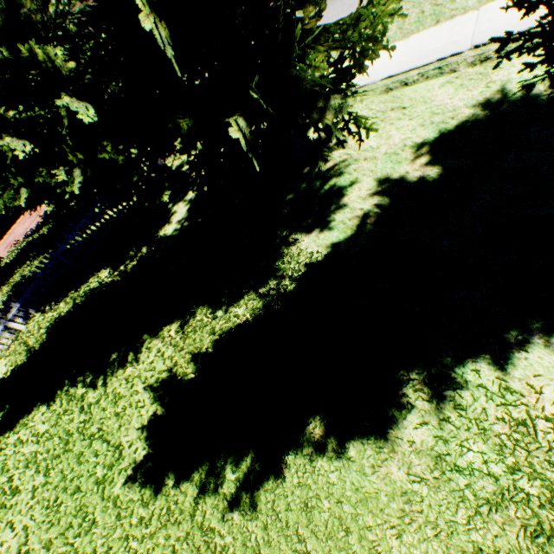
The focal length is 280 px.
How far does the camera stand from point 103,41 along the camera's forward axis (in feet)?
15.4

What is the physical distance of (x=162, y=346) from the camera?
572 centimetres

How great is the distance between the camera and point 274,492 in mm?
3248

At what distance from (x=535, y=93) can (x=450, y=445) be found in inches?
203

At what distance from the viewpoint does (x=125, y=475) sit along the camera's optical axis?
4398 millimetres

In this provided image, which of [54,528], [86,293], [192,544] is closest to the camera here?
[192,544]

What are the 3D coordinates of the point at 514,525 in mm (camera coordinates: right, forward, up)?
(1930, 2250, -2014)

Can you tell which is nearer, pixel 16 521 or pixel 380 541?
pixel 380 541

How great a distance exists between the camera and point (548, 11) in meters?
3.21

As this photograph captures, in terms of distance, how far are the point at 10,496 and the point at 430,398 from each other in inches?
316

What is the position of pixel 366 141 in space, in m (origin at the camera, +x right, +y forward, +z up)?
(1.85, 5.73, 2.80)

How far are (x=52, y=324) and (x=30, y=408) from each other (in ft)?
10.3

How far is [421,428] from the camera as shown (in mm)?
2914

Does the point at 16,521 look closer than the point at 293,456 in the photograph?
No

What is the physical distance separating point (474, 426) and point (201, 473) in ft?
11.2

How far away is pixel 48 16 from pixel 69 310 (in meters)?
7.63

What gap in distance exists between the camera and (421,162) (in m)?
4.81

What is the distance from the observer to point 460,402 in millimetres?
2900

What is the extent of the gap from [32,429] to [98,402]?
7.44ft

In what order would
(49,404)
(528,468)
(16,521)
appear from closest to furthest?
1. (528,468)
2. (16,521)
3. (49,404)

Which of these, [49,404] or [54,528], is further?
[49,404]

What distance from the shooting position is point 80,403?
5.94 m

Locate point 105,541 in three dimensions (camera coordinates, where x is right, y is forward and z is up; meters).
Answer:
(-2.47, 3.98, -3.80)
